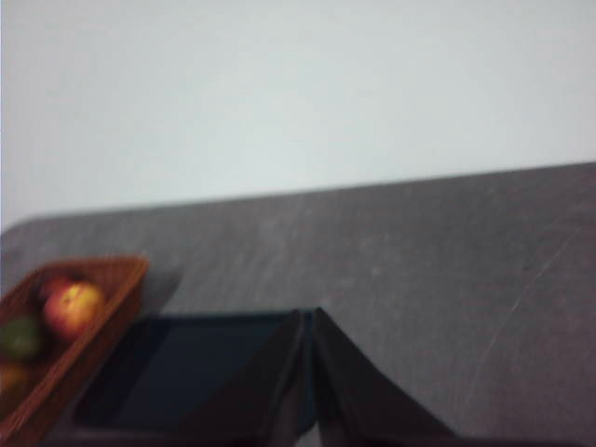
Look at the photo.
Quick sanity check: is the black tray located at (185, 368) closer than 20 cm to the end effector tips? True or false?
False.
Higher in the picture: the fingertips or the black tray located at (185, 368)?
The fingertips.
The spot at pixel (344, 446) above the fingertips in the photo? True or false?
False.
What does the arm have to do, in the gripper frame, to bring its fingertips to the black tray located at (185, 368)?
Left by 13.7 cm, down by 25.9 cm, forward by 28.6 cm.
